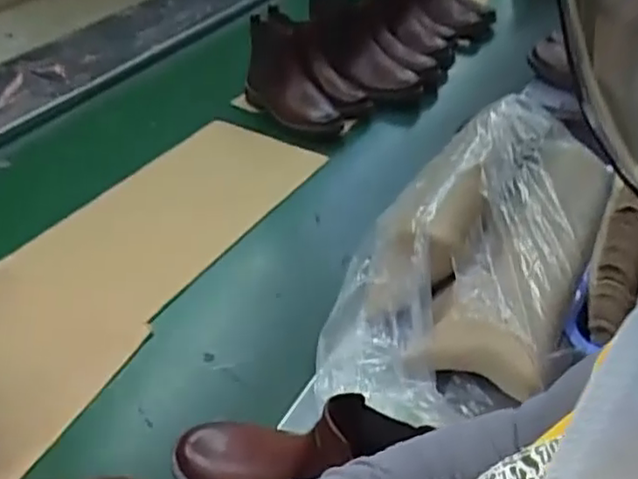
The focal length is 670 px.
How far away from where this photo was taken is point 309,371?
0.89m

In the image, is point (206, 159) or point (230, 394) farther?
point (206, 159)

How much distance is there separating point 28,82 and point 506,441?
1.16 metres

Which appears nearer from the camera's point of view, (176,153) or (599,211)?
(599,211)

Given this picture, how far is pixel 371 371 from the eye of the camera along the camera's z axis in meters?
0.75

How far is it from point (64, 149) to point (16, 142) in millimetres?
130

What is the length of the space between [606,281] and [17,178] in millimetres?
1065

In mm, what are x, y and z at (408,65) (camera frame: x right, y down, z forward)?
(185, -359, 1378)

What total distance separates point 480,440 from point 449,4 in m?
1.47

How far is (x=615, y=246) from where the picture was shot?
0.63m

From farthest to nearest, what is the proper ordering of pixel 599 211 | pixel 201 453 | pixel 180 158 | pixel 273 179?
1. pixel 273 179
2. pixel 180 158
3. pixel 599 211
4. pixel 201 453

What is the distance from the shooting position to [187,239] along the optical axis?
4.506 feet

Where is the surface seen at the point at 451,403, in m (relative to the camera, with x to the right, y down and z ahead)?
(0.145, 0.180, 0.734)

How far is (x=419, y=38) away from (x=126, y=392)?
1.05 m

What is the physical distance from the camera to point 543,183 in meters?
0.88

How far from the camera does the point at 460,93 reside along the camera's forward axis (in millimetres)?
1506

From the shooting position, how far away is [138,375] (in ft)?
2.63

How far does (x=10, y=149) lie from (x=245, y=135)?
0.42 m

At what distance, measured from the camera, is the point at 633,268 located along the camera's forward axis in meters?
0.63

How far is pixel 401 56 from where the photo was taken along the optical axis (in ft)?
4.48

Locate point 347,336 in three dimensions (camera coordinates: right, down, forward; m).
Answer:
(0.033, 0.115, 0.789)

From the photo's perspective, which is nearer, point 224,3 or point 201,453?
point 201,453

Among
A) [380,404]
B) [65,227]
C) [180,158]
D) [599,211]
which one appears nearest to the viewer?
[380,404]
